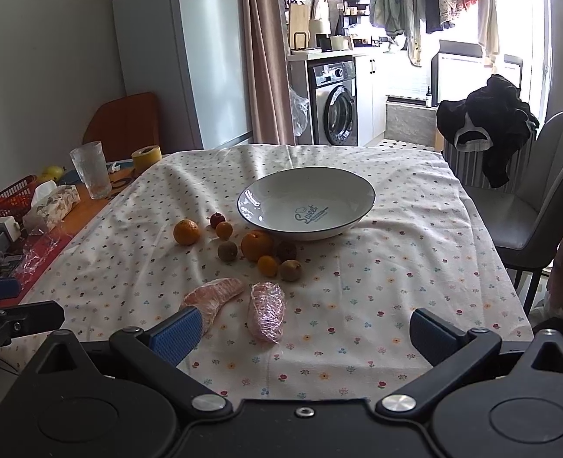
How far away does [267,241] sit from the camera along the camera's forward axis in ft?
1.35

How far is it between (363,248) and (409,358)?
0.18m

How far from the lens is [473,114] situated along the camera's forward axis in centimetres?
112.3

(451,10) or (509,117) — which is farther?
(451,10)

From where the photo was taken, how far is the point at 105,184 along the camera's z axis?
27.39 inches

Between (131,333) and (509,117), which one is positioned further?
(509,117)

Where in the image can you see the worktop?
[404,258]

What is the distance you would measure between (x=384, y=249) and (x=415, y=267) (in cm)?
5.3

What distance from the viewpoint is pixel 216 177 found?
2.224 ft

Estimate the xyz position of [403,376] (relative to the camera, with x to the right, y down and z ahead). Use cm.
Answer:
(10.8, 13.3, 25.4)

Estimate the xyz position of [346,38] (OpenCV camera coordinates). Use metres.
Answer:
(0.436, -1.353, 1.980)

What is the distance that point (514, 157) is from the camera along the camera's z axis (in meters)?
1.11

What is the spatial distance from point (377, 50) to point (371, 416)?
292.6 centimetres

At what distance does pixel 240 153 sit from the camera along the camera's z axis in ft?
2.61

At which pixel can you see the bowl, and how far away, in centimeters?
[306,203], 52.6 centimeters

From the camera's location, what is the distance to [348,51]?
2.01m

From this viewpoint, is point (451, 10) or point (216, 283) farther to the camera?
point (451, 10)

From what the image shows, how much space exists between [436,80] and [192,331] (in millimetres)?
3035

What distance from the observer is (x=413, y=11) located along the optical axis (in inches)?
66.37
